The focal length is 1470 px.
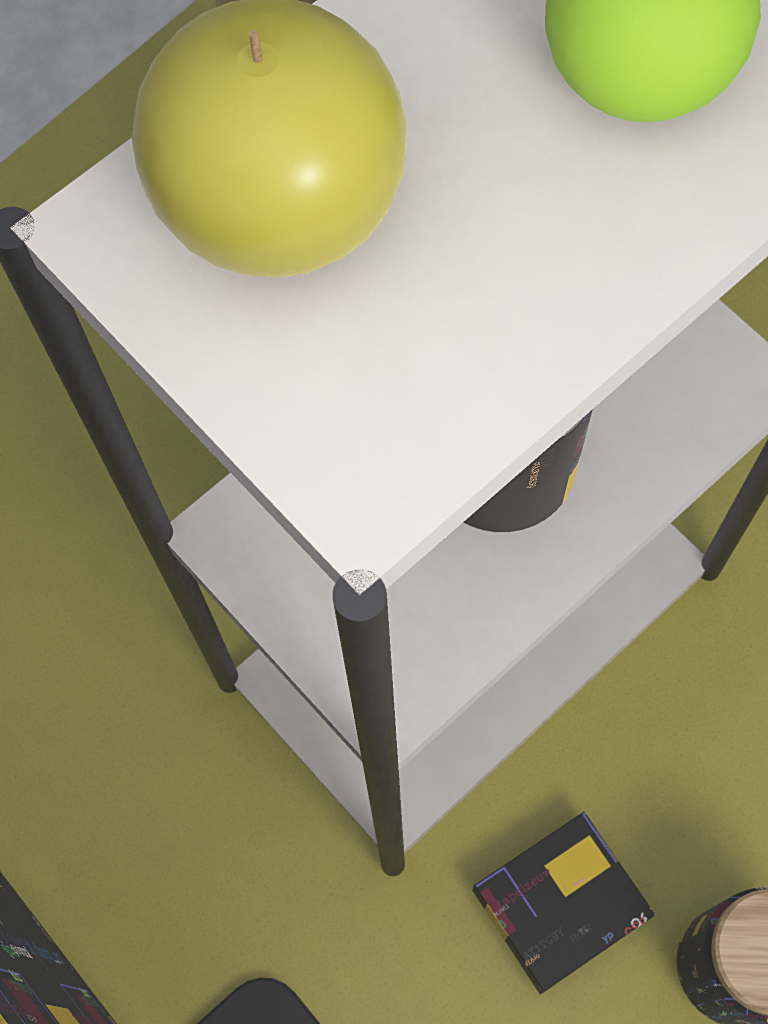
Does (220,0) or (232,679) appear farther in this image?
(232,679)

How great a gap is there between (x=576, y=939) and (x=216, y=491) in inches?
14.94

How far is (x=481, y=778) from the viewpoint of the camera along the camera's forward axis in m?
0.951

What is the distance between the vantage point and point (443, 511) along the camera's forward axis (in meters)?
0.423

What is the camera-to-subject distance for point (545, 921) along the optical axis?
2.967 ft

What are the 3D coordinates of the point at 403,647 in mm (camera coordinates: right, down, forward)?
(9, 64, 696)

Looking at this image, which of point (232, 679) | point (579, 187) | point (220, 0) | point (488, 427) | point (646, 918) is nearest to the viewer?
point (488, 427)

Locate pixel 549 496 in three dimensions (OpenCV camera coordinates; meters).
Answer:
(0.077, -0.007, 0.683)

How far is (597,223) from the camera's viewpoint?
0.456 metres

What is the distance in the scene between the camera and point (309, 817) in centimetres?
96.0

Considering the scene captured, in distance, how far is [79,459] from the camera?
1.054 m

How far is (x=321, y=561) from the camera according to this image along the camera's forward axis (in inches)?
16.79

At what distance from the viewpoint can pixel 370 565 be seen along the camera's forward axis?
0.418 metres

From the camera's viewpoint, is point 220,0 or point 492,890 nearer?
point 220,0

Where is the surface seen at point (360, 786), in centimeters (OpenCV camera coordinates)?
(-1.5, 17.7, 95.1)

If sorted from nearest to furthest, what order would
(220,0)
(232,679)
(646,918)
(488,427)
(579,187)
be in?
(488,427), (579,187), (220,0), (646,918), (232,679)

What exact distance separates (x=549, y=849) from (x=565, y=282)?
1.805ft

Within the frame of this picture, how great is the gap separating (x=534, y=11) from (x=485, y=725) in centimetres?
56.7

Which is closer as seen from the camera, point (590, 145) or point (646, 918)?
point (590, 145)

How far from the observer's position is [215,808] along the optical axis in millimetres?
963

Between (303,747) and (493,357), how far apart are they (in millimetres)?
564

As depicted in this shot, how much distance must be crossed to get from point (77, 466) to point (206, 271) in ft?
2.043

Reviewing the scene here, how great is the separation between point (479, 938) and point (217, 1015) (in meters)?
0.170
